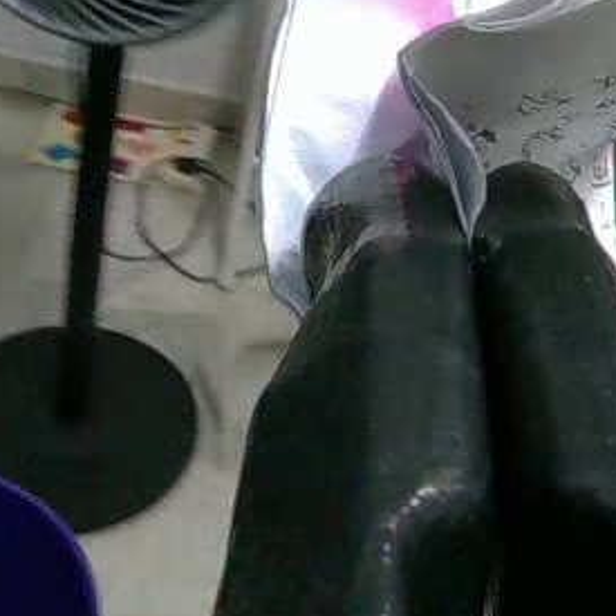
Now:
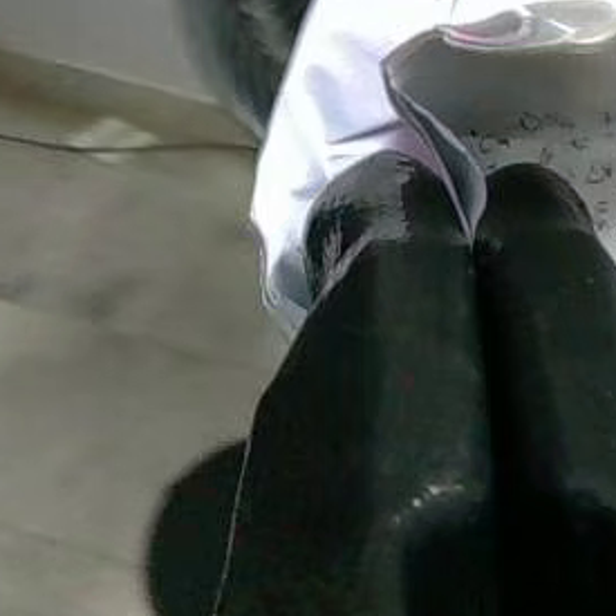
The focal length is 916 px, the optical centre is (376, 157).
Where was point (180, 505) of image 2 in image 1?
out of view
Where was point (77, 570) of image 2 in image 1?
out of view
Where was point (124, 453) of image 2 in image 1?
out of view
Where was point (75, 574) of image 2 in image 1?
out of view
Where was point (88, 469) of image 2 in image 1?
out of view
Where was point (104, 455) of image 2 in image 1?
out of view
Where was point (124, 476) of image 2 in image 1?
out of view
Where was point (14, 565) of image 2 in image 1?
out of view
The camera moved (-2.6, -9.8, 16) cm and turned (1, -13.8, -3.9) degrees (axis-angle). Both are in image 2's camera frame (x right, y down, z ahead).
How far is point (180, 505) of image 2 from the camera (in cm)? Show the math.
Match in image 1: out of view, so can't triangulate
Depth by eye: about 91.1 cm
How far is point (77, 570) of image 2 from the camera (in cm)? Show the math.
Match in image 1: out of view, so can't triangulate
Depth by eye: about 86.7 cm
